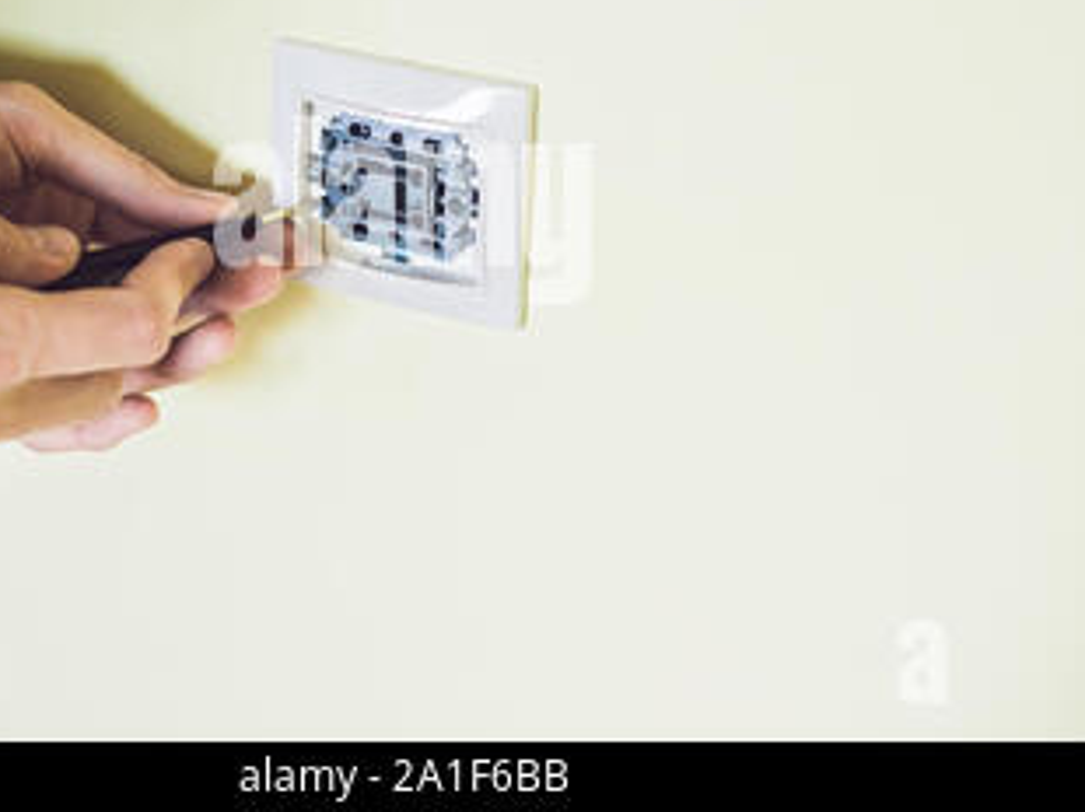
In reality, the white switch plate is 5 inches wide.
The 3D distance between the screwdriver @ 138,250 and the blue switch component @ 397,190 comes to 4 inches.
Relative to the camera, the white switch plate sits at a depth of 31 inches.
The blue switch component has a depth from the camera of 31 inches.
